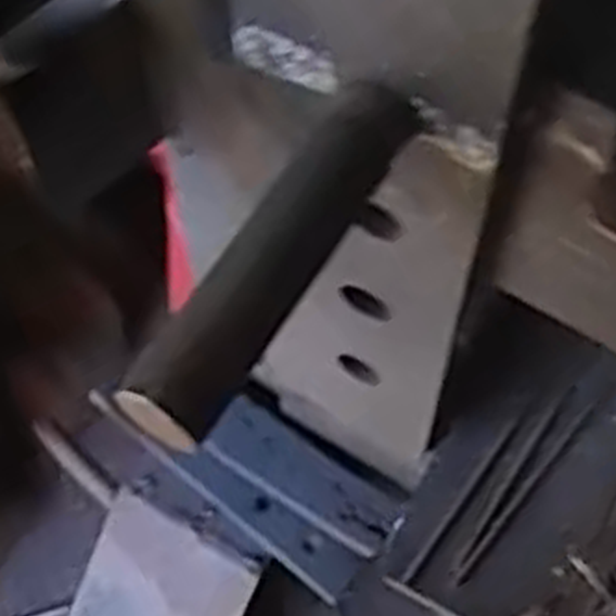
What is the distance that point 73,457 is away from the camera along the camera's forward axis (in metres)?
1.120

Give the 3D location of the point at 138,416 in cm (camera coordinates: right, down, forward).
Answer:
(-6.0, 3.8, 41.6)

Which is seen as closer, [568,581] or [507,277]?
[507,277]

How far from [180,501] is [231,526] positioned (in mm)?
52

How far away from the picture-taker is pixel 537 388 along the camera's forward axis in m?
0.993

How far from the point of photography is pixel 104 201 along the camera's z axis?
3.866 ft

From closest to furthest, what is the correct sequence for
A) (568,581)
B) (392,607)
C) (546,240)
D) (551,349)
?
(546,240) < (568,581) < (551,349) < (392,607)

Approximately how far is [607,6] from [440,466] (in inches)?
15.39

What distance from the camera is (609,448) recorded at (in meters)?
0.969

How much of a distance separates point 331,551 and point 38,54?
0.644 m

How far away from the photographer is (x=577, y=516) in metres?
0.939

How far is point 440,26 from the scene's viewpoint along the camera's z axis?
0.422 meters

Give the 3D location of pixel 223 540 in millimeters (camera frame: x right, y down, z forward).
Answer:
(-78, 212, 1102)

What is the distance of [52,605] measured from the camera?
1.309 m

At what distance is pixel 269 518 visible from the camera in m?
1.096

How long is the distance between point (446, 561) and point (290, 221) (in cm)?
55.7

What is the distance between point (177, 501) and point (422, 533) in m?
0.272

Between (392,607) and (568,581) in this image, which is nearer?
(568,581)

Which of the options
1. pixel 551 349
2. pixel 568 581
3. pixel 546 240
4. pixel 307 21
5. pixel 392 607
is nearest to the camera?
pixel 307 21

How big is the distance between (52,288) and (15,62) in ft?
1.135

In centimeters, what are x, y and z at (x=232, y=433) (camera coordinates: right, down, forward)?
(-7.0, 11.6, 110.8)

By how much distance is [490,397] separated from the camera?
994 millimetres

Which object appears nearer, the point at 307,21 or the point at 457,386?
the point at 307,21
